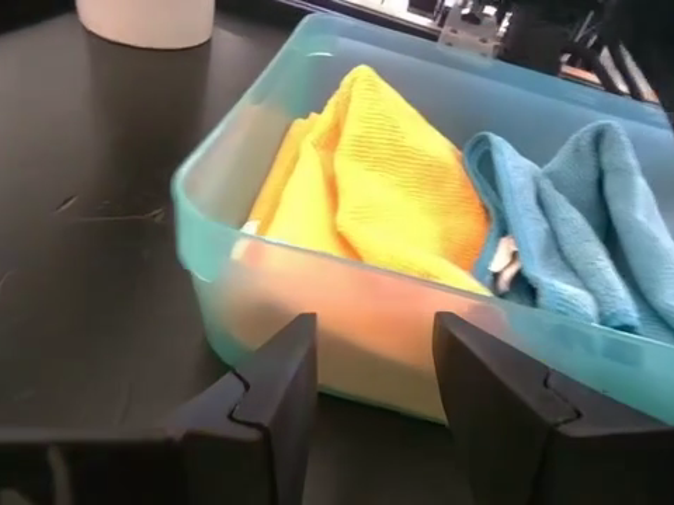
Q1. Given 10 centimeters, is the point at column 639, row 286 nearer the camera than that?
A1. No

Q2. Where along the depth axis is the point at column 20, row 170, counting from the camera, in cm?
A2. Somewhere near 20.6 centimeters.

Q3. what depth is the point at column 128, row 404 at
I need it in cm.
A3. Approximately 13.9 centimeters.

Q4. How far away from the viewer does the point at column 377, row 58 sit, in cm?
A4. Its depth is about 25.0 centimeters.

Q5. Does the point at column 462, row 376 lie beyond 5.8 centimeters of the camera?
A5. Yes

